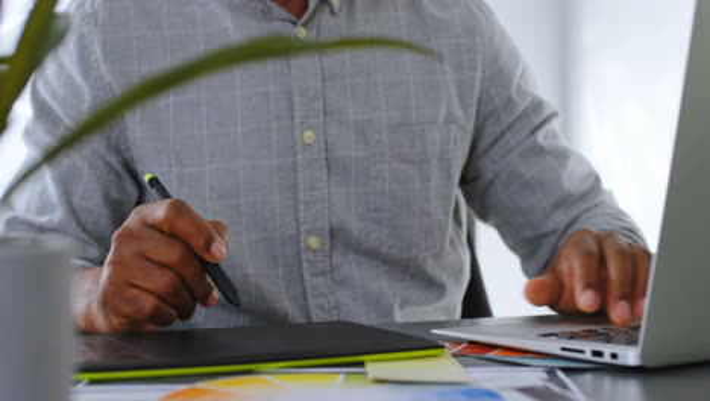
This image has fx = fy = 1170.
[request] Work out whether the stylus pen or the yellow sticky note near (419, 369) is the more distant one.
[reply] The stylus pen.
[request] Measure the straight-line distance from the stylus pen near (205, 265) to the yellow sticky note near (419, 369).
[reply] 12.1 inches.
[request] What does the yellow sticky note near (419, 369) measure lengthwise?
[reply] 3.0 inches.
